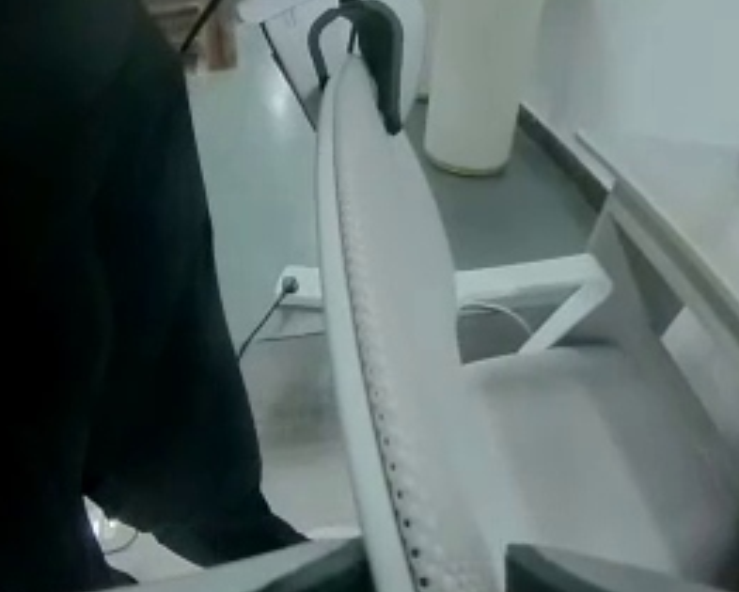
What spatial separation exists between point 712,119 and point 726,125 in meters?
0.05

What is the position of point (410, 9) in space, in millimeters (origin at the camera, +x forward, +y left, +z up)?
(269, -22, 199)

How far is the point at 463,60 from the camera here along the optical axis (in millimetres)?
1146

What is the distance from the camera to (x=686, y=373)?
30.01 inches

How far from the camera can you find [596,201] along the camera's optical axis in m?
1.21

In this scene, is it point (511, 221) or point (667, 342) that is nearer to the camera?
point (667, 342)

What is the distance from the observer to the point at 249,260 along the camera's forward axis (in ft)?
3.50

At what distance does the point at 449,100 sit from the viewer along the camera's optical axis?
49.22 inches

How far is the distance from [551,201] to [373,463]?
1.32 m

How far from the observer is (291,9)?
24.3 cm

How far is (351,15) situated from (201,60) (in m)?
2.33

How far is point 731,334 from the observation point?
1.188 feet

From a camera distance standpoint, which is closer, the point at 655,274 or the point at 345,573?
the point at 345,573

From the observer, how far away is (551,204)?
1.24 m

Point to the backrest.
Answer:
(385, 317)

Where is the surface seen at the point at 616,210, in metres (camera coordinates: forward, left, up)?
(0.553, -0.356, 0.133)

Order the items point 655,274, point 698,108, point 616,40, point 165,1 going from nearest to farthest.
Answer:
point 655,274 < point 698,108 < point 616,40 < point 165,1

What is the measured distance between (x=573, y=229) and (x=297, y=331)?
2.714 feet
